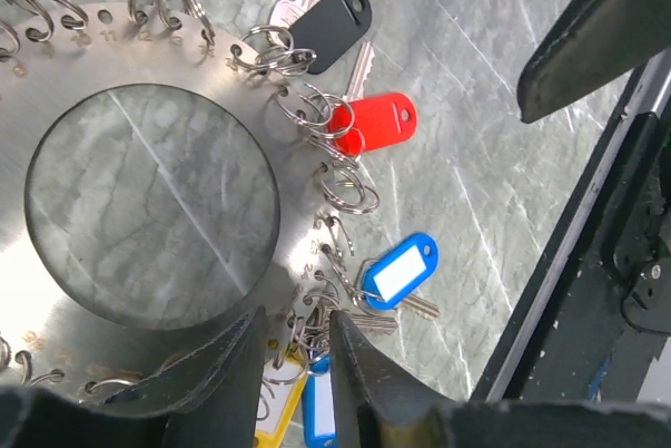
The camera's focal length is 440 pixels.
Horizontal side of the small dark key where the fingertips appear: left
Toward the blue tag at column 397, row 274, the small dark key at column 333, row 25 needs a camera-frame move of 0.031 meters to the right, 0.106 meters down and 0.022 meters forward.
